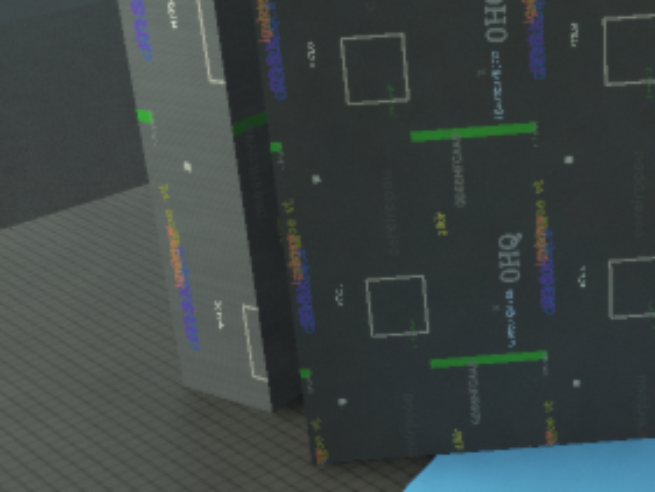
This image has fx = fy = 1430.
1. Can you see whether the spot at (96,334) or the box at (467,164) is farther from the camera? Answer in a sentence.
Of the spot at (96,334) and the box at (467,164), the camera is farther from the spot at (96,334).
2. Which of the spot at (141,241) or the spot at (432,232) is the shorter distance from the camera? Answer in a sentence.
Of the spot at (141,241) and the spot at (432,232), nearest the camera position is the spot at (432,232).
3. How much is the distance from the spot at (141,241) to the box at (467,164)? Answer in a sentence.
From the spot at (141,241) to the box at (467,164) it is 38.0 centimeters.
4. How far does the spot at (639,357) lie from the point of view of this shot? Answer in a sentence.
The distance between the lens and the spot at (639,357) is 60.0 centimeters.
5. How far is the spot at (96,334) away from the spot at (325,381)? Answer in a sentence.
Between the spot at (96,334) and the spot at (325,381), the distance is 21.4 centimeters.
6. depth of the spot at (479,180)
Answer in a sentence.
The distance between the lens and the spot at (479,180) is 57.4 centimeters.
7. Depth reading at the spot at (325,381)? Answer in a sentence.
The camera's distance to the spot at (325,381) comes out to 61.1 centimeters.
8. Could you estimate how far the spot at (458,276) is from the camera? Answer in a sentence.
The distance between the lens and the spot at (458,276) is 59.0 centimeters.
